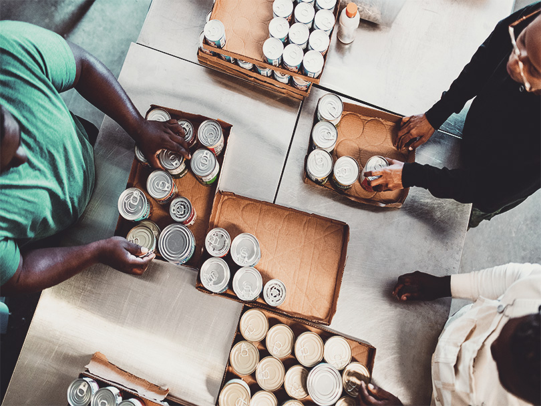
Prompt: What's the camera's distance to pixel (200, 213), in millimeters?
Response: I'd say 1065 mm.

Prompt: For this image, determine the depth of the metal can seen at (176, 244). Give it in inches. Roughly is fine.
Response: 38 in or so.

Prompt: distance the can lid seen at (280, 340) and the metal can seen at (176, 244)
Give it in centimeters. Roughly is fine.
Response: Straight line: 34 cm.

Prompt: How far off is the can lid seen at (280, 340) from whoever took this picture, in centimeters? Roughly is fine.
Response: 102 cm, roughly.

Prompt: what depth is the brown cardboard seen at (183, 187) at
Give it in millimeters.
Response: About 1076 mm.

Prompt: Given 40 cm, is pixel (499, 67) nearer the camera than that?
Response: No

